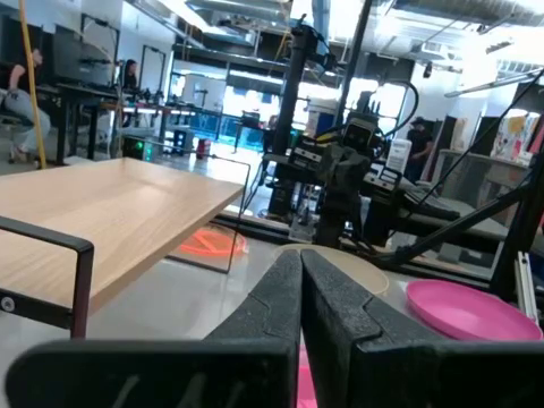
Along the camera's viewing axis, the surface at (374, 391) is 51mm out.
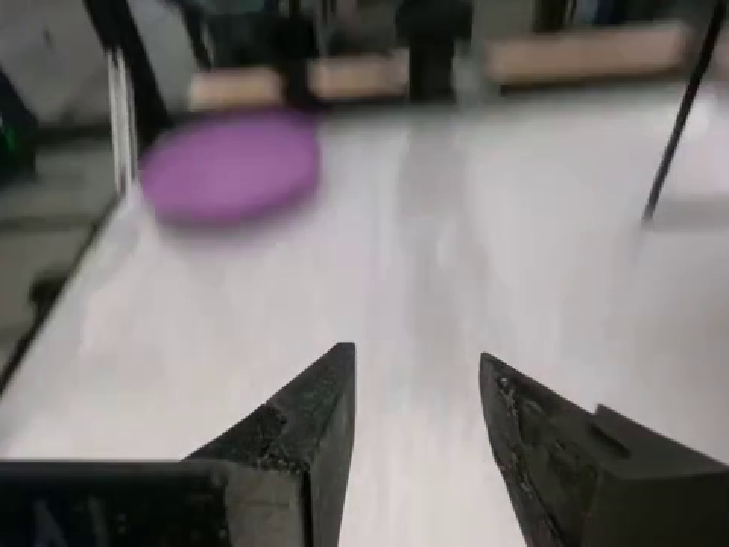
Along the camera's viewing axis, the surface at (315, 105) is 604mm out.
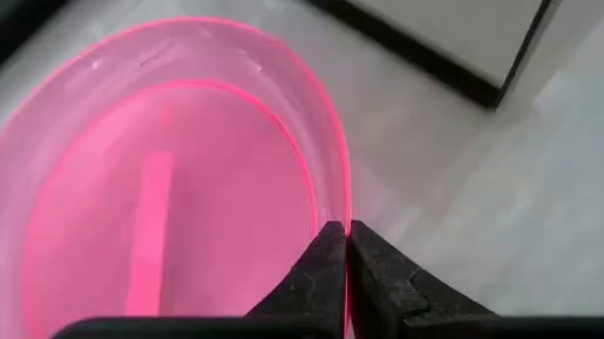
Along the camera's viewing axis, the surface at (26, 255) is 171mm out.
